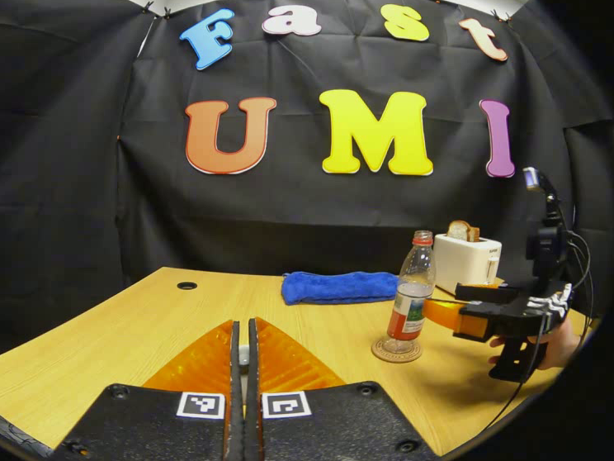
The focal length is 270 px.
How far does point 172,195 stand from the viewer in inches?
30.95

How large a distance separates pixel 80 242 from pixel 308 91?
0.960 metres

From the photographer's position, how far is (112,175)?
0.744 meters

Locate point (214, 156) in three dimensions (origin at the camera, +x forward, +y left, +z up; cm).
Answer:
(79.5, 29.8, 27.6)

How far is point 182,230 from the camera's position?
0.808 m

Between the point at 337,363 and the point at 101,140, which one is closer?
the point at 337,363

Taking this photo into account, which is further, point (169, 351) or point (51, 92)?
point (51, 92)

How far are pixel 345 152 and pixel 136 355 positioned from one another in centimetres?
77.1

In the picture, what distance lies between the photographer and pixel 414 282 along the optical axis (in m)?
0.359

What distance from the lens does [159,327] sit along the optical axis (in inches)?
15.22

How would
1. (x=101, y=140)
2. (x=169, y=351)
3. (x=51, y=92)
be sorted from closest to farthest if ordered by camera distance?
(x=169, y=351) → (x=51, y=92) → (x=101, y=140)

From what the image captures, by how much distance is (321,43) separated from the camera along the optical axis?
752 millimetres

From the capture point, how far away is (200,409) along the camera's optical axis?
0.060 meters

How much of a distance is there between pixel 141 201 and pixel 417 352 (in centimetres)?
95.1

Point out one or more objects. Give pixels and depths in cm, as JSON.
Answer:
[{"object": "bottle", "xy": [410, 295], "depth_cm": 36.1}]

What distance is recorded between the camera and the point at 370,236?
0.781 meters

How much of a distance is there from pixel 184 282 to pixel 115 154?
62.5cm

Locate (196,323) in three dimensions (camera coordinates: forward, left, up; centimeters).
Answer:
(43.3, 19.5, -20.1)
